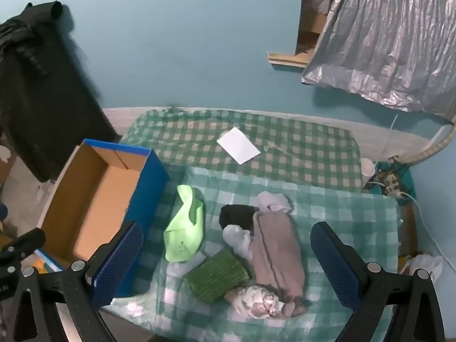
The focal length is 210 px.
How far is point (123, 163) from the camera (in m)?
0.48
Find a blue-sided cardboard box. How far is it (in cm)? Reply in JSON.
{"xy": [108, 183], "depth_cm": 48.1}
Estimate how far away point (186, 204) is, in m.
0.43
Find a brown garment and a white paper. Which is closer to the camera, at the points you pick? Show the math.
Brown garment: pixel (277, 266), depth ≈ 31.0 cm
White paper: pixel (235, 143), depth ≈ 92.5 cm
Depths: 31.0 < 92.5
Closer to the camera: brown garment
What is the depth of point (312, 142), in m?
0.91
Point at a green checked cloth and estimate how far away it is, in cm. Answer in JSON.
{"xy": [300, 152], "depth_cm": 89.4}
